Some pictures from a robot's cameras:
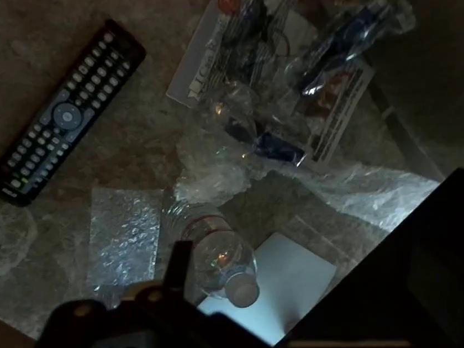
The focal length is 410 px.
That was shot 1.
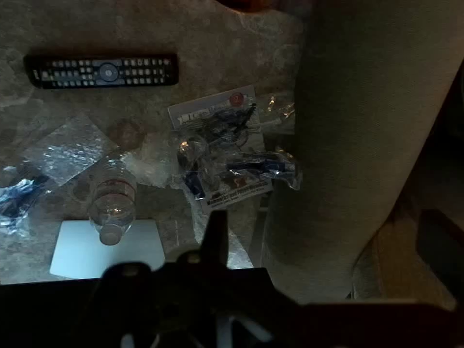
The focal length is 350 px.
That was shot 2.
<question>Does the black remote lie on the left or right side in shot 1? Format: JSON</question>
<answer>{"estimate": "left"}</answer>
